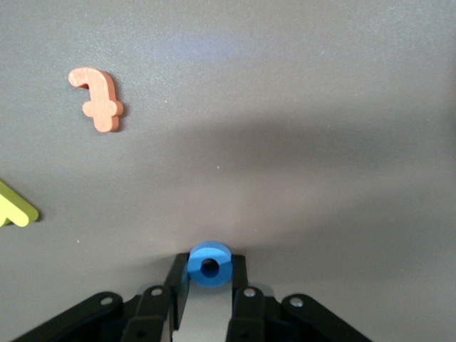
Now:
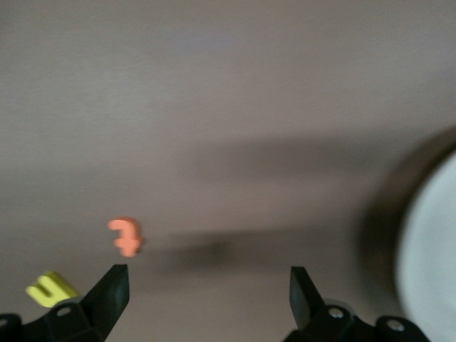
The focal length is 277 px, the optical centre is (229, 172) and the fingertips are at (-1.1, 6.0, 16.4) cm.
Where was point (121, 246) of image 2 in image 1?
[91, 114]
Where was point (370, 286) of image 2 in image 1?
out of view
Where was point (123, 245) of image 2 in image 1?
[94, 113]
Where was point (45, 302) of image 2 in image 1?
out of view
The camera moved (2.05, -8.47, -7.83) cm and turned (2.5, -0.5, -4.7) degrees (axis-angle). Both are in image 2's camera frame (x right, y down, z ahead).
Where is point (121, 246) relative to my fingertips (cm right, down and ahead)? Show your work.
Match in image 1: (91, 114)
Lens distortion: small
Corrected for the turn = (91, 114) rotated by (-2.5, 0.5, 4.7) degrees = (100, 116)
Parallax in y = 116 - 246 = -130 px
Pixels from centre = 116 - 172 = -56 px
Depth = (focal length * move down - pixels from centre * move ahead) / parallax = (277 * (-8.47) - (-56) * (-7.83)) / (-130) = (-2346.19 - 438.48) / (-130) = -2784.67 / (-130) = 21.4 cm
Right of the camera = (x - centre x) * depth / focal length = (121 - 229) * 21.4 / 277 = -8.3 cm
Down from the camera = (y - centre y) * depth / focal length = (246 - 172) * 21.4 / 277 = 5.7 cm
From the fingertips = (right, down, depth) - fingertips = (-8.3, 5.7, 21.4) - (-1.1, 6.0, 16.4) = (-7.2, -0.3, 5.0) cm
Between the fingers? no
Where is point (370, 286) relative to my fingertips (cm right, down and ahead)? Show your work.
Match in image 1: out of view, so can't triangulate
Depth: about 21.8 cm
Right of the camera: about 11.2 cm
Down from the camera: about 9.1 cm
From the fingertips = (right, down, depth) - fingertips = (11.2, 9.1, 21.8) - (-1.1, 6.0, 16.4) = (12.3, 3.1, 5.4) cm
Between the fingers? no
